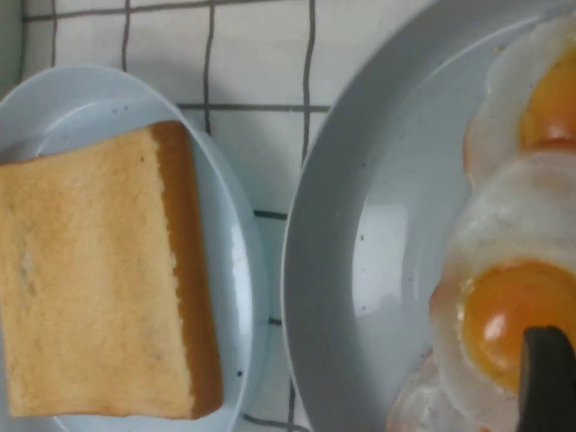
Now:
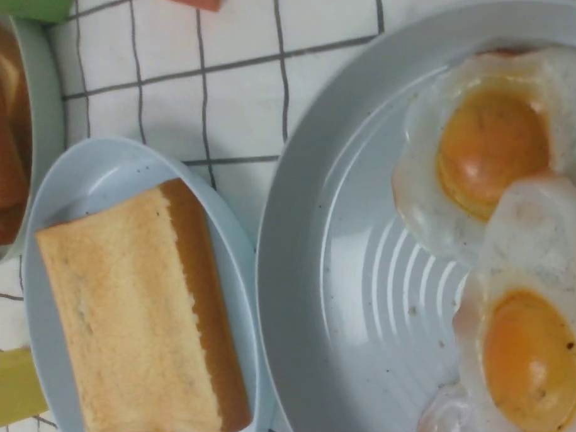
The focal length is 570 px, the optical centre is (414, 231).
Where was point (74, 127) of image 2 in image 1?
[34, 54]
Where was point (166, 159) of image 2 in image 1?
[162, 97]
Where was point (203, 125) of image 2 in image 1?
[205, 64]
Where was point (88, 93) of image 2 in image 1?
[57, 16]
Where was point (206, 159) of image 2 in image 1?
[204, 103]
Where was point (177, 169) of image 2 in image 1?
[175, 109]
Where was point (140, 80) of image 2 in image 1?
[128, 7]
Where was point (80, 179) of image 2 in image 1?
[39, 113]
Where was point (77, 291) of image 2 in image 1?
[21, 243]
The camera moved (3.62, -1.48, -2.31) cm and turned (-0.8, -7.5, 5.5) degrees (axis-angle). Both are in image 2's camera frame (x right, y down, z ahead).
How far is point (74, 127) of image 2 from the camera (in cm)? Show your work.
Same point in image 1: (34, 54)
Lens distortion: small
Without the rotation = (34, 54) rotated by (0.8, 7.5, -5.5) degrees = (118, 90)
Disparity in x = 118 − 74 = 44 px
Pixels from centre = 118 − 414 = -296 px
Depth = (focal length × move right − pixels from centre × move ahead) ÷ disparity = (570 × 3.62 − (-296) × (-2.31)) ÷ 44 = (2063.4 − 683.76) ÷ 44 = 1379.64 ÷ 44 = 31.4 cm
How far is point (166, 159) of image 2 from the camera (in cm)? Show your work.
Same point in image 1: (162, 97)
Lens distortion: small
Without the rotation = (162, 97) rotated by (0.8, 7.5, -5.5) degrees = (235, 115)
Disparity in x = 235 − 166 = 69 px
Pixels from centre = 235 − 414 = -179 px
Depth = (focal length × move right − pixels from centre × move ahead) ÷ disparity = (570 × 3.62 − (-179) × (-2.31)) ÷ 69 = (2063.4 − 413.49) ÷ 69 = 1649.91 ÷ 69 = 23.9 cm
